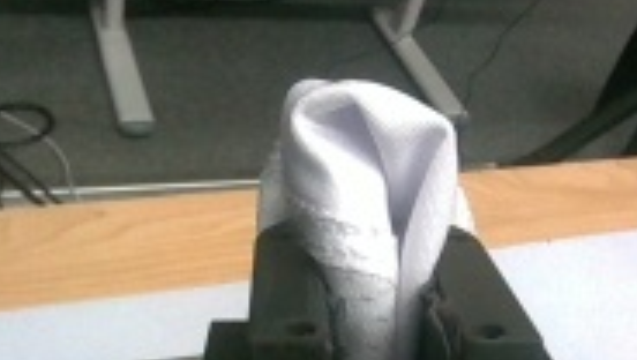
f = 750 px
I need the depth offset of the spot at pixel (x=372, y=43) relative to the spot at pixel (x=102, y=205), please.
My estimate is 1.53 m.
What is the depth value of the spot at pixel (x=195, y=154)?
It's roughly 1.50 m from the lens.
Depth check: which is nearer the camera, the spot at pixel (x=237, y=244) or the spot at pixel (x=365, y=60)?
That would be the spot at pixel (x=237, y=244).
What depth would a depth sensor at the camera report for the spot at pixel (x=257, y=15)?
Its depth is about 1.98 m.
